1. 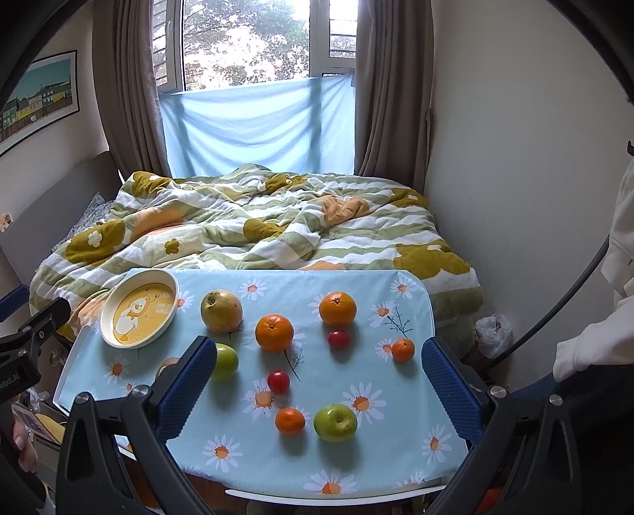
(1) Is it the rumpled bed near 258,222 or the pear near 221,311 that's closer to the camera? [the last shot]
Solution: The pear.
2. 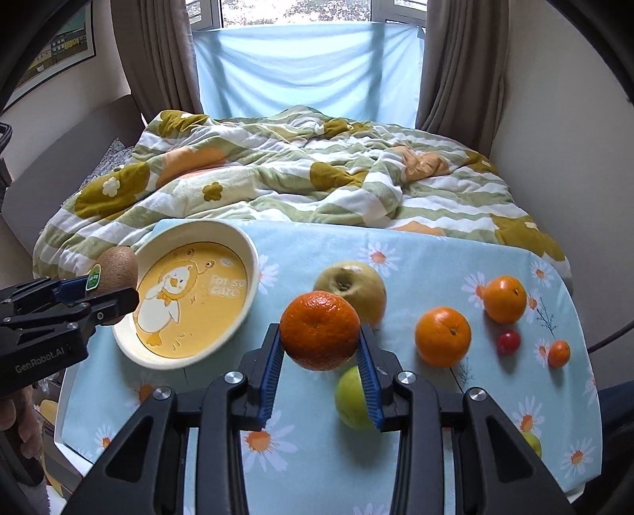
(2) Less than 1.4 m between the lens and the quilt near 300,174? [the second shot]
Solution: Yes.
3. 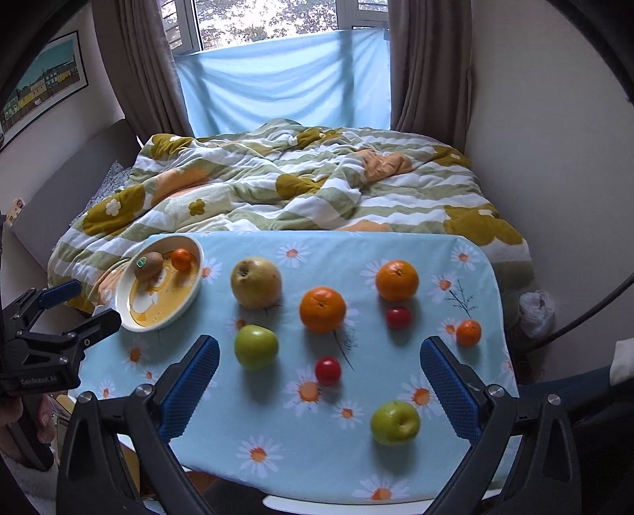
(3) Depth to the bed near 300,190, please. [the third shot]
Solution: Roughly 0.752 m.
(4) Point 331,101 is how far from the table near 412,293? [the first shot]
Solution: Roughly 1.355 m.
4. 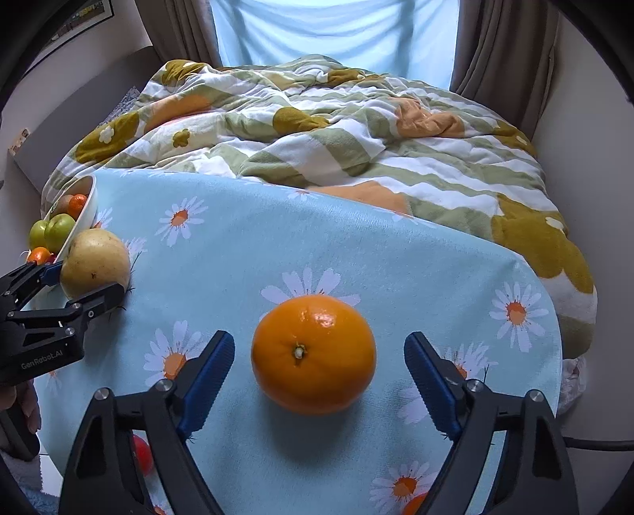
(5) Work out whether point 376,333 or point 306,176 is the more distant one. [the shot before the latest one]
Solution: Point 306,176.
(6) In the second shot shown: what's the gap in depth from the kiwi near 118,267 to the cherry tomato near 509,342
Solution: Roughly 0.067 m.
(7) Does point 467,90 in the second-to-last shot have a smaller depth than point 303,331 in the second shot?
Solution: No.
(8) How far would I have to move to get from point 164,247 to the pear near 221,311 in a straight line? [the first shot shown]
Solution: Roughly 0.642 m.
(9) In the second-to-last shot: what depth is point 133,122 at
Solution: Roughly 1.039 m.
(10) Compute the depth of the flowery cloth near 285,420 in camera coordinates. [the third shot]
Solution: Roughly 0.240 m.
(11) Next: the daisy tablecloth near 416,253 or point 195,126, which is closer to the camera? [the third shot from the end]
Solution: The daisy tablecloth near 416,253.
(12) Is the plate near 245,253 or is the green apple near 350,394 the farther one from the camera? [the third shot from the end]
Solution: The plate.
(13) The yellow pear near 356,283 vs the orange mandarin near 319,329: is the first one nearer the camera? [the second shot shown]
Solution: No.
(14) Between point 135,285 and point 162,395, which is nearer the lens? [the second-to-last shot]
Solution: Point 162,395.
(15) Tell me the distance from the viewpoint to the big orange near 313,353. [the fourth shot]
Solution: Roughly 0.090 m.
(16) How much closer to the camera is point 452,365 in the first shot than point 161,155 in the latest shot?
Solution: 0.484 m.
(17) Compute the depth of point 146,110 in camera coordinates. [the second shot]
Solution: Roughly 0.971 m.
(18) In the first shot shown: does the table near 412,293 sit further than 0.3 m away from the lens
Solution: Yes.
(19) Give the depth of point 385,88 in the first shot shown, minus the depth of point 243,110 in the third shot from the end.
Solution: -0.219 m.
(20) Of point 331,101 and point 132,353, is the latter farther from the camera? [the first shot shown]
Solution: No.
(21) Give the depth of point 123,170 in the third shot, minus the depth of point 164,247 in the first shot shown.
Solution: 0.249 m.
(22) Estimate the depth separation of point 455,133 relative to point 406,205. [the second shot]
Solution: Roughly 0.385 m.
